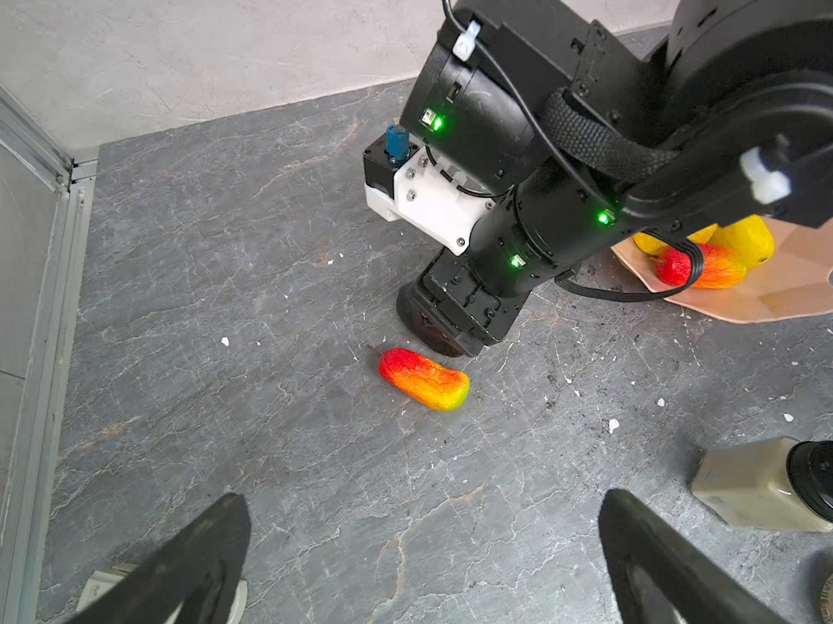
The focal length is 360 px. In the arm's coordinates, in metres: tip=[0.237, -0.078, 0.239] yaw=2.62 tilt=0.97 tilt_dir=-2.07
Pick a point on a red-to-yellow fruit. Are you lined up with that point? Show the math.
Red-to-yellow fruit: at (438, 386)
Going straight down, the gripper lands at: (430, 526)
Error right in the picture ≈ 0.009 m
Error up in the picture ≈ 0.099 m
Picture right, in the arm's axes = (cos(yaw), sin(yaw)) = (cos(2.62), sin(2.62)) = (-0.867, 0.498)
Picture up, in the arm's axes = (-sin(yaw), cos(yaw)) = (-0.498, -0.867)
Move = error right × picture right + error up × picture up = 0.009 × (-0.867, 0.498) + 0.099 × (-0.498, -0.867) = (-0.057, -0.081) m
New position = tip + move = (0.237, -0.078) + (-0.057, -0.081) = (0.180, -0.159) m
Distance to move = √((-0.057)² + (-0.081)²) = 0.099 m
Lined up (within 0.02 m)? 0.099 ≥ 0.02, so no
